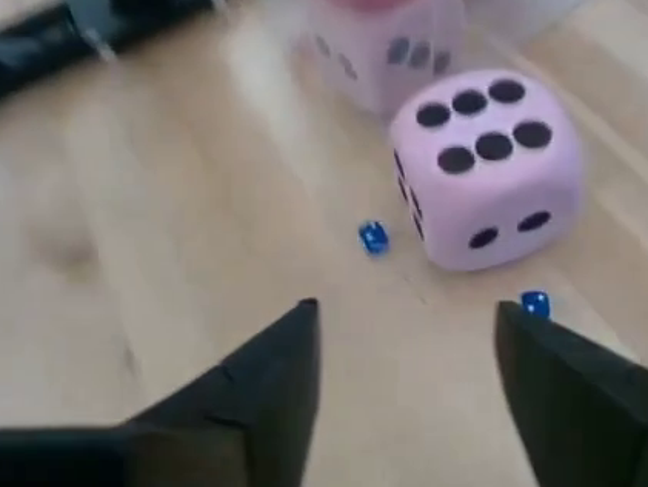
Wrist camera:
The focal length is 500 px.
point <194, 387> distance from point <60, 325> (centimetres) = 29.9
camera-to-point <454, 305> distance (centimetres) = 27.5
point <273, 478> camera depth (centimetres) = 7.1
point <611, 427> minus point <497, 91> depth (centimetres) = -18.0
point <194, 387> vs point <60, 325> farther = point <60, 325>
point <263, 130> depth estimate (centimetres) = 37.0
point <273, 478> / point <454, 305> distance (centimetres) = 21.9
